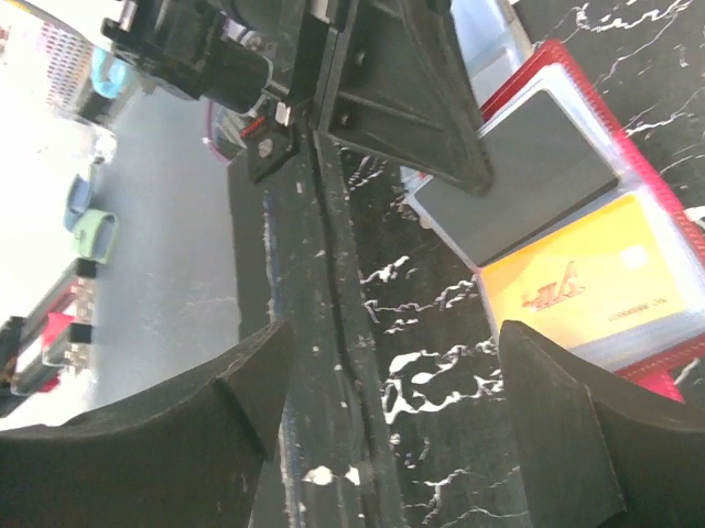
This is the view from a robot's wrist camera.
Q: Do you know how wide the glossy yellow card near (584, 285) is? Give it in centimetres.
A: 5.2 centimetres
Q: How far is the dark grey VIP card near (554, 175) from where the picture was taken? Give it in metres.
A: 0.214 metres
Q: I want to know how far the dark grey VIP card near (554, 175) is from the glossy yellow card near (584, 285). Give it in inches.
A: 2.0 inches
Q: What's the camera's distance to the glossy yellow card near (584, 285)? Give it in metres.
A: 0.215 metres
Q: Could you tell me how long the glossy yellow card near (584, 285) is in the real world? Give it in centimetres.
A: 8.4 centimetres
